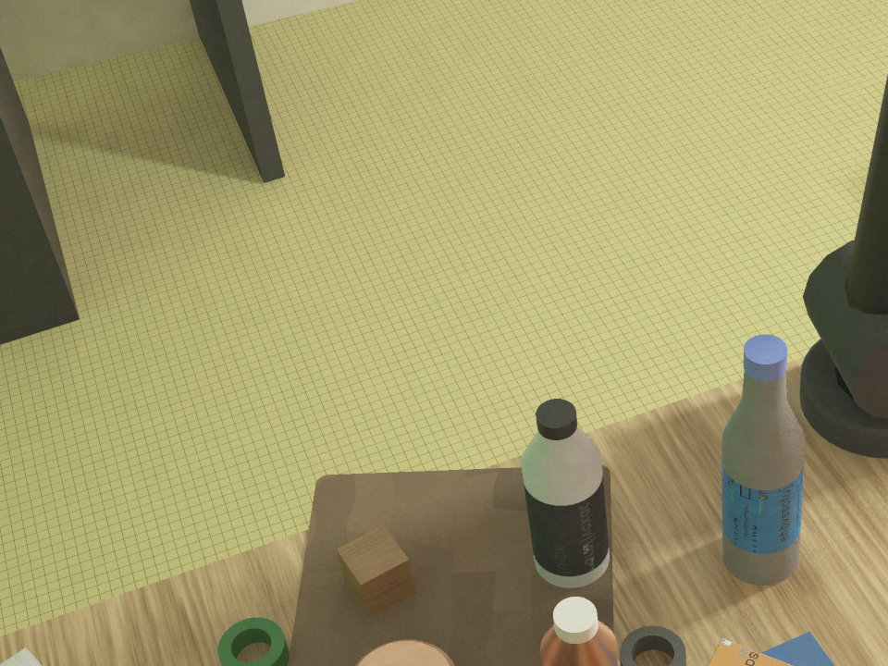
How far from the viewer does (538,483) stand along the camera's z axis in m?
1.166

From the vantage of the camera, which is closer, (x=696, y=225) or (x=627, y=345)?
(x=627, y=345)

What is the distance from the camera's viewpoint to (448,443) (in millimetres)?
2391

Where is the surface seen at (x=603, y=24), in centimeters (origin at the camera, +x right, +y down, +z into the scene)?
(32.5, -62.8, 317.2)

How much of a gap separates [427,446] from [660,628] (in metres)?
1.224

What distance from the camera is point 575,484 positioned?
45.68 inches

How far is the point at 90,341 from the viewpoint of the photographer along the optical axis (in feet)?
8.742

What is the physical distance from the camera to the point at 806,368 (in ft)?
4.388

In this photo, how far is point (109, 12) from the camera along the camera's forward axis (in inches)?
127.60

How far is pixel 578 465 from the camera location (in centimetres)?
115.8

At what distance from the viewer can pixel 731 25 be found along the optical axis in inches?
122.53

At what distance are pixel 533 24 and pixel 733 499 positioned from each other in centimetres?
217.2

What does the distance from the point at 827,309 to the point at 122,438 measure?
1.476 m

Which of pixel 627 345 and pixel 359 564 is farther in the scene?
pixel 627 345

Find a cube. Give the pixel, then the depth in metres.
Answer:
(376, 571), 1.224 metres

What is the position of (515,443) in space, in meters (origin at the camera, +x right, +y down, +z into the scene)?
(0.109, 0.168, 2.374)

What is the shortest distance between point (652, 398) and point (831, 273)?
3.712 feet

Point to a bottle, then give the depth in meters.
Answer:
[565, 499], 1.167 meters

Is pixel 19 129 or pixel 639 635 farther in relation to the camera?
pixel 19 129
